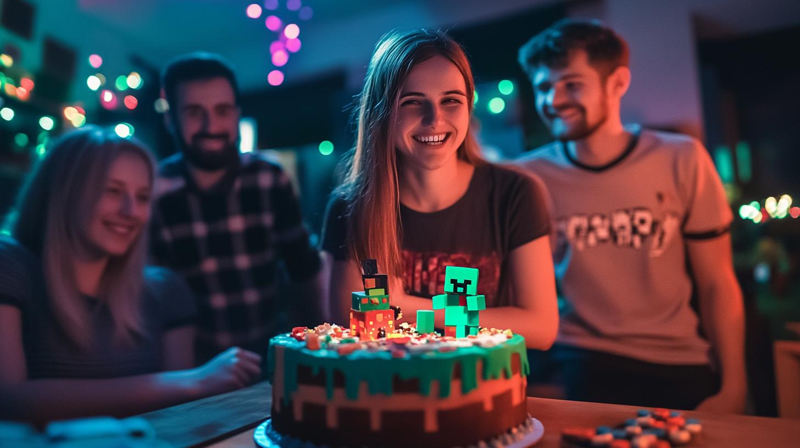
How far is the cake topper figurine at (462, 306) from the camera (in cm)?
102.7
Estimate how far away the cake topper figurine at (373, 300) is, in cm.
102.8
